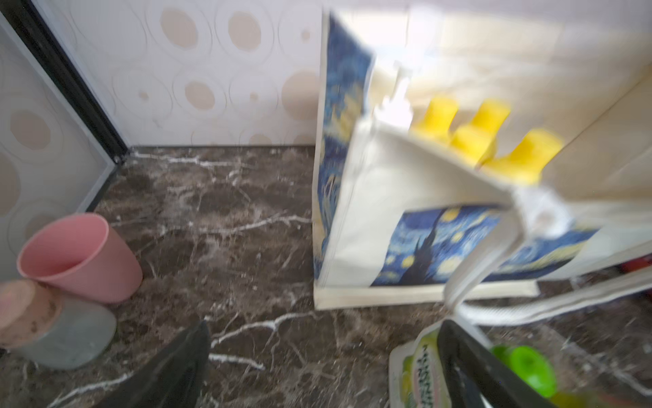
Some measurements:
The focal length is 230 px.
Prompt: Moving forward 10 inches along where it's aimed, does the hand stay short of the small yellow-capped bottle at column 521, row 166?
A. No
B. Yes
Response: A. No

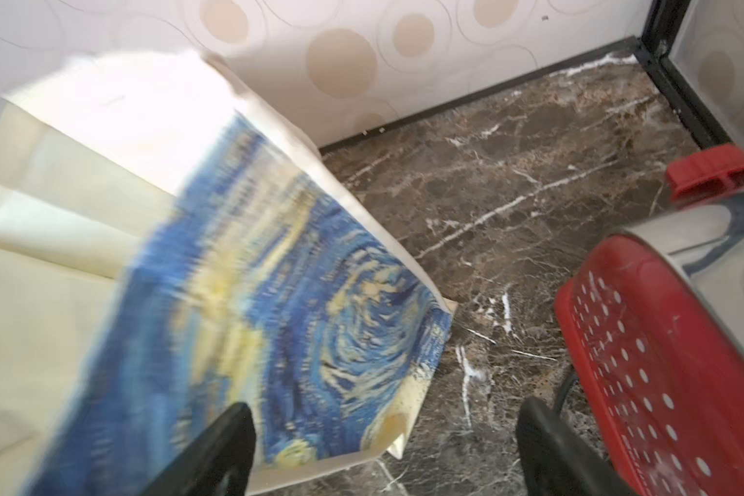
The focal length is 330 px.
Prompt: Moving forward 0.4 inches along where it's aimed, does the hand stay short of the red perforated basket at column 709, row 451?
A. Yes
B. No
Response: A. Yes

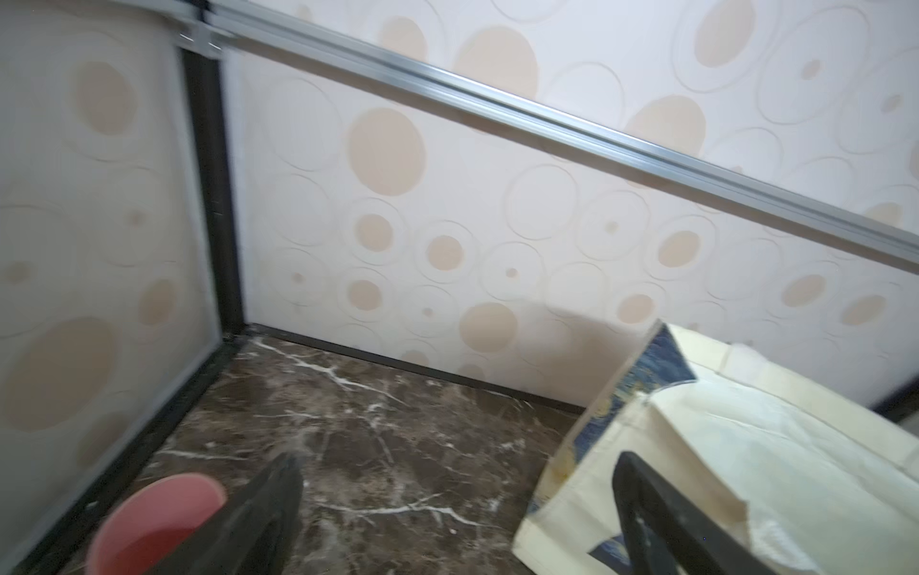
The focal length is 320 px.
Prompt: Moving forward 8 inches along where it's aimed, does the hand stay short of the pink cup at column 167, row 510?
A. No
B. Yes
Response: A. No

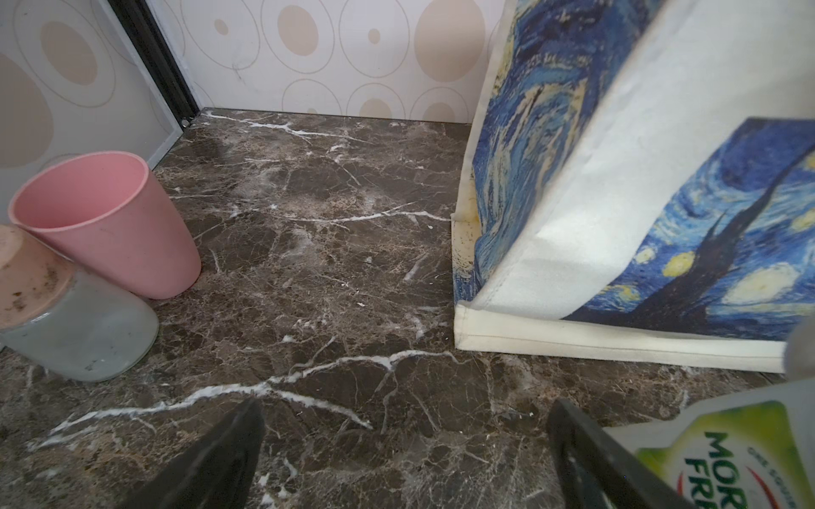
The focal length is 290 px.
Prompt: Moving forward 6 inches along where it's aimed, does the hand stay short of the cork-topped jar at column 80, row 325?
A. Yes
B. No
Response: B. No

